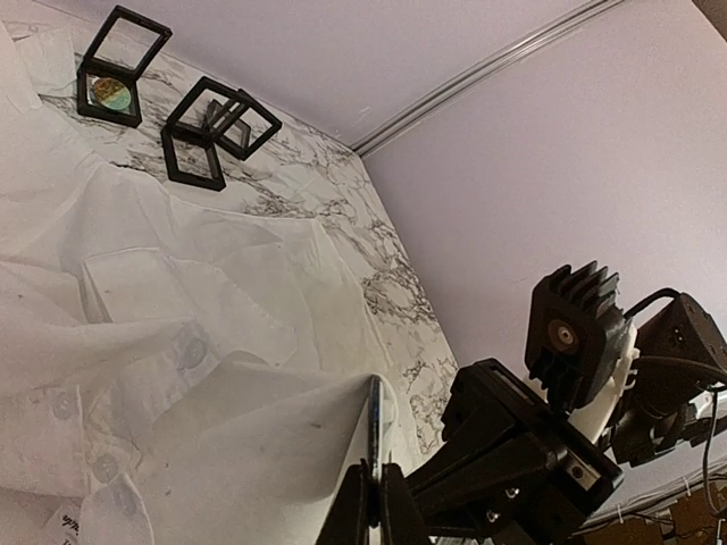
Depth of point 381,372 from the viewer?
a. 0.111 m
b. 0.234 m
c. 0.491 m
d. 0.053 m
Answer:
c. 0.491 m
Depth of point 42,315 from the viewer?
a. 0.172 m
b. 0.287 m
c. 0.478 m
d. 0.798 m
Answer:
a. 0.172 m
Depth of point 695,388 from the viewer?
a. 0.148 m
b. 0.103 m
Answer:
a. 0.148 m
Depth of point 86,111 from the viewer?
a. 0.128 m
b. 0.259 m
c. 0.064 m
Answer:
b. 0.259 m
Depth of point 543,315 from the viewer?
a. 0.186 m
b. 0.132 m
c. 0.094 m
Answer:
b. 0.132 m
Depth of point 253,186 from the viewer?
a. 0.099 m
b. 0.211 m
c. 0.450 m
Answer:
c. 0.450 m
